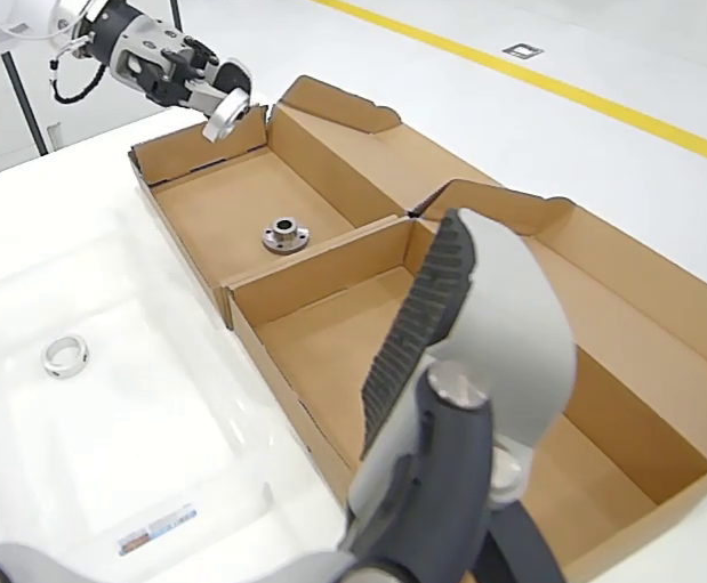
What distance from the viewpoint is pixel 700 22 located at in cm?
281.6

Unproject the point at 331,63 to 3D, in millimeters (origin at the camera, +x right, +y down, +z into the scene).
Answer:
(-104, -1122, 2680)

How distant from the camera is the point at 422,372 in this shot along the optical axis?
91 mm

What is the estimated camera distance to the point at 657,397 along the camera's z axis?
594 millimetres

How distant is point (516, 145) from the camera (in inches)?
86.42

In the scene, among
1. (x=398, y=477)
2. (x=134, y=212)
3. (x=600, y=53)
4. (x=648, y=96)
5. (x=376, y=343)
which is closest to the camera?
(x=398, y=477)

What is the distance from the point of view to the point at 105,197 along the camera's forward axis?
0.730 meters

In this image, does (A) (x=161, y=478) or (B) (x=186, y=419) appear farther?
(B) (x=186, y=419)

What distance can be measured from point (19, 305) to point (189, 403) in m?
0.258

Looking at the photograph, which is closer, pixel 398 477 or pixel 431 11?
pixel 398 477

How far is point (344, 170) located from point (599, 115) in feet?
6.333

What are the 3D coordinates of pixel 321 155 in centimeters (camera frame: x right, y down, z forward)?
(-4.4, -17.7, 72.5)

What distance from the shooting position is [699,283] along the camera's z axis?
0.661m

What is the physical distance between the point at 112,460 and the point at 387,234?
13.99 inches

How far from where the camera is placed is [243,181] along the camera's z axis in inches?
29.86

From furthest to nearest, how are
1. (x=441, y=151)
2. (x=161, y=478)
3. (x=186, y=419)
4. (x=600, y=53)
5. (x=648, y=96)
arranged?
(x=600, y=53) → (x=648, y=96) → (x=441, y=151) → (x=186, y=419) → (x=161, y=478)

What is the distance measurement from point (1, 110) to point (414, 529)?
1.163 metres

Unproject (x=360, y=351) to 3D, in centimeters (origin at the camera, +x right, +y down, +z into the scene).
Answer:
(0.1, 5.9, 57.2)

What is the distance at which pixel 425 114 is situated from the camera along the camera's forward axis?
2.349 meters

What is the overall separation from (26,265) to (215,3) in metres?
3.314

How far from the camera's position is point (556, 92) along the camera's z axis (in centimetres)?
244.1

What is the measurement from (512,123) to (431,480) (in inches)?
93.70

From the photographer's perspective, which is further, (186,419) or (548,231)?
(548,231)
